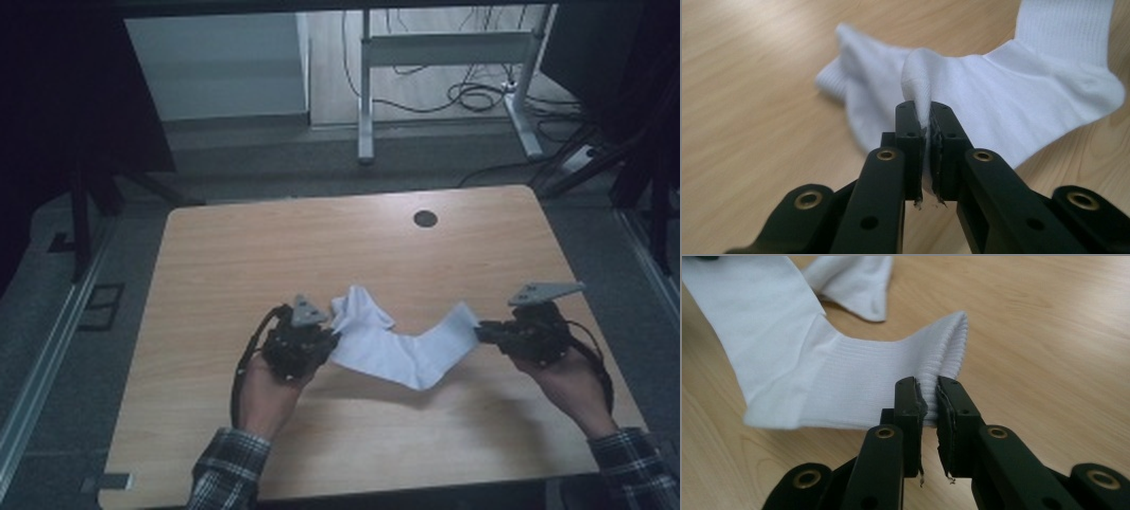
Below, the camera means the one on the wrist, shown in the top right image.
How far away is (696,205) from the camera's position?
0.547 ft

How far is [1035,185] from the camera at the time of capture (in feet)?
0.599

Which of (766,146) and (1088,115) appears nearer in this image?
(1088,115)

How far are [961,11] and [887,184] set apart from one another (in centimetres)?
27.1

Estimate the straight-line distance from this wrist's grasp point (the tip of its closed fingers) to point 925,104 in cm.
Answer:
1.4

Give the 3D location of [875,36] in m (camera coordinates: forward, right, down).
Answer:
(0.251, -0.033, -0.099)

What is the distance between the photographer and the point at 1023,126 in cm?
14.5

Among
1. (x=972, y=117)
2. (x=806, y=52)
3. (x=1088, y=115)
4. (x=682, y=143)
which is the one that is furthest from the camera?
(x=806, y=52)

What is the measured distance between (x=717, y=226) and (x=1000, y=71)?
235 mm

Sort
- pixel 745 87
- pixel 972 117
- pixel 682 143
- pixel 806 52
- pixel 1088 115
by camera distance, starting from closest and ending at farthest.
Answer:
pixel 972 117 → pixel 1088 115 → pixel 682 143 → pixel 745 87 → pixel 806 52

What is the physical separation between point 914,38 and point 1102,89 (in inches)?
6.81

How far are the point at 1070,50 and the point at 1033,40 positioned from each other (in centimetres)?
2.9

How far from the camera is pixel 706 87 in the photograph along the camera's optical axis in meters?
0.214

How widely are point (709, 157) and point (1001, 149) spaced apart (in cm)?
22.1

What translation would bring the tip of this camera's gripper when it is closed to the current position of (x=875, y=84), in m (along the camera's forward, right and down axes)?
(0.062, -0.033, -0.034)

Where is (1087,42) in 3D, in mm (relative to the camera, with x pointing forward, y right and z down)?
(182, 145, -67)

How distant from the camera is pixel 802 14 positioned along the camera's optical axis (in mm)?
264

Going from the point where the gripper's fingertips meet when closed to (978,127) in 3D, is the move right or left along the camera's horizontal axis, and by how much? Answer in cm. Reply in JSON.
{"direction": "right", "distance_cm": 3.4}

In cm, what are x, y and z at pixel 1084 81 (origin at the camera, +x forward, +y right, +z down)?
(16.7, 13.2, -3.4)

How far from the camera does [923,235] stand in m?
0.164

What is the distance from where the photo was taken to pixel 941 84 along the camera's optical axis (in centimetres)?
15.6

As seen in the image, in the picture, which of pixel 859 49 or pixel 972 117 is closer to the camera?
pixel 972 117

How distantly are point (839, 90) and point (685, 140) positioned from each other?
0.436 feet

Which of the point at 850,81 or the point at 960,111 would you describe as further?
the point at 850,81

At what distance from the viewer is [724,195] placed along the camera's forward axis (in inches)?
6.72

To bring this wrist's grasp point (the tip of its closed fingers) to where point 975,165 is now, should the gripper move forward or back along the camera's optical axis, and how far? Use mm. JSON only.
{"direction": "back", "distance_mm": 39}

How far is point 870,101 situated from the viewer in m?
0.188
